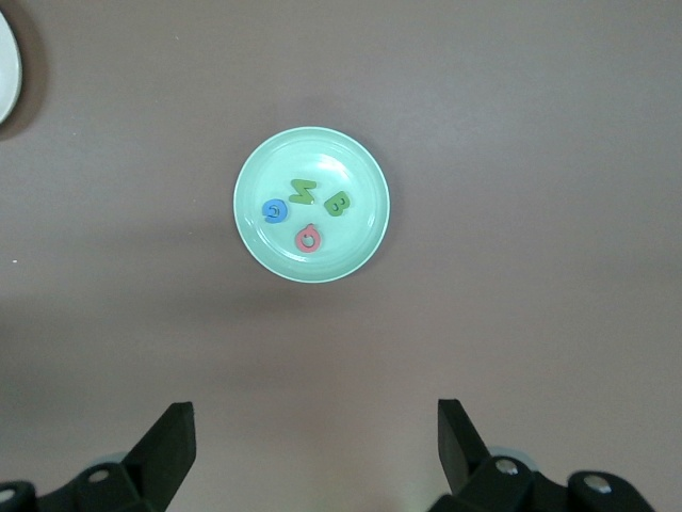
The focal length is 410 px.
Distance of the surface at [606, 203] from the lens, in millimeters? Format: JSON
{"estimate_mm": 543}
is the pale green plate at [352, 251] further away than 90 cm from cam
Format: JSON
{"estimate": false}
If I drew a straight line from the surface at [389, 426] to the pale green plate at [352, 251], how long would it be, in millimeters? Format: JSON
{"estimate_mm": 275}
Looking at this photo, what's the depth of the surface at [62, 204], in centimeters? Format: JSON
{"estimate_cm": 55.4}
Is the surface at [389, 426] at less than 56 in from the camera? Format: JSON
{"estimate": true}
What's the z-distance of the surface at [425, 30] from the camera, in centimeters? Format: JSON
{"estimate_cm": 50.4}
